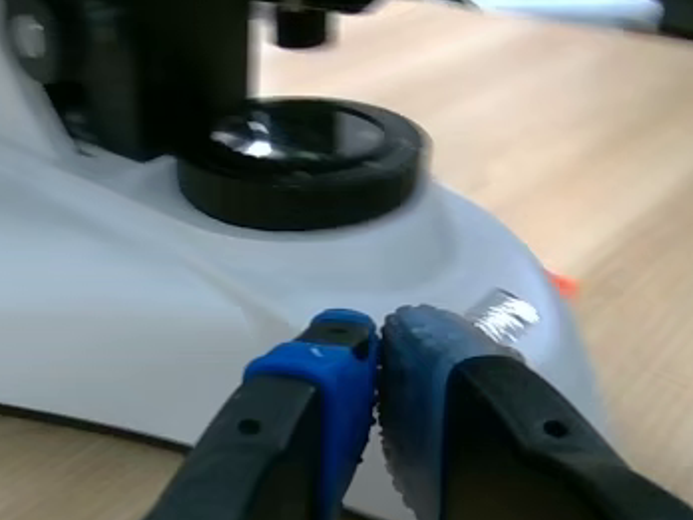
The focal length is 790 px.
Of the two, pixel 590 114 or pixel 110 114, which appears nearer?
pixel 110 114

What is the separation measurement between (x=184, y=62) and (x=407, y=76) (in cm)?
37.5

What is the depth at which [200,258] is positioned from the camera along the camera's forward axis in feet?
0.604

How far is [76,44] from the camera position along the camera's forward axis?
19.2 centimetres

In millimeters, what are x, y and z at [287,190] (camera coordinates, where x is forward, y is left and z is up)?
(178, 13, 15)

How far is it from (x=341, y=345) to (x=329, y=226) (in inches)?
2.80

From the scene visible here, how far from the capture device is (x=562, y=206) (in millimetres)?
381

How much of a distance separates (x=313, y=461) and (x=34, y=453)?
5.83 inches

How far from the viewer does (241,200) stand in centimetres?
18.1

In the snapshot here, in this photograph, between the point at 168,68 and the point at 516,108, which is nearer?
the point at 168,68

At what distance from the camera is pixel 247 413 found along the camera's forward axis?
0.305ft

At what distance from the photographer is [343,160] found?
189 mm

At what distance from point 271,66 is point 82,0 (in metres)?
0.390

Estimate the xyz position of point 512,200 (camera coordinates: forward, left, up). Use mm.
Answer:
(384, -79, 28)

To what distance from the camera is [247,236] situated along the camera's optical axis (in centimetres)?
18.3

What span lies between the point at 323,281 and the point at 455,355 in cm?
7.5

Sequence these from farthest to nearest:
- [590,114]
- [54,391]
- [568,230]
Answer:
1. [590,114]
2. [568,230]
3. [54,391]

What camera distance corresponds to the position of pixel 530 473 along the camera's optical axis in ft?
0.276

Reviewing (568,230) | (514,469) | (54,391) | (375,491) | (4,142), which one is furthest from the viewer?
(568,230)

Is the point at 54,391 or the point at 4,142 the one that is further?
the point at 4,142

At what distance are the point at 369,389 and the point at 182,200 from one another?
0.094 metres

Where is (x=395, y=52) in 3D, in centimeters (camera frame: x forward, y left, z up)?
(61.8, -3.6, 15.6)

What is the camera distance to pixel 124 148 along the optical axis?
0.212 metres
